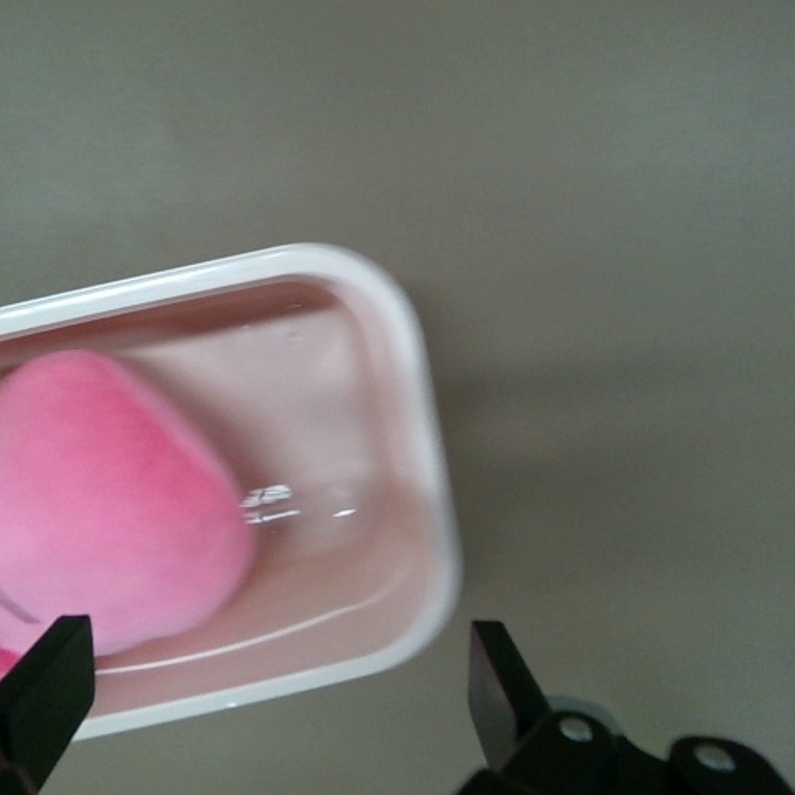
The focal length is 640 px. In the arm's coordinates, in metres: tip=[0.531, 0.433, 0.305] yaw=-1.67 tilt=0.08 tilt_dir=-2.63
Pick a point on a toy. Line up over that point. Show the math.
Toy: pixel (96, 505)
Going straight down, the gripper lands at: (291, 405)
Error right in the image: about -0.103 m
Error up in the image: about -0.027 m
Image right, in the arm's axes = (cos(yaw), sin(yaw)) = (cos(-1.67), sin(-1.67)) = (-0.099, -0.995)
Image up, in the arm's axes = (-sin(yaw), cos(yaw)) = (0.995, -0.099)
Move = error right * image right + error up * image up = -0.103 * (-0.099, -0.995) + (-0.027) * (0.995, -0.099) = (-0.017, 0.105) m
Target = tip + move = (0.531, 0.433) + (-0.017, 0.105) = (0.514, 0.538) m
Distance to move = sqrt((-0.017)^2 + 0.105^2) = 0.106 m
Lined up to begin with (within 0.02 m)? 0.106 >= 0.02, so no
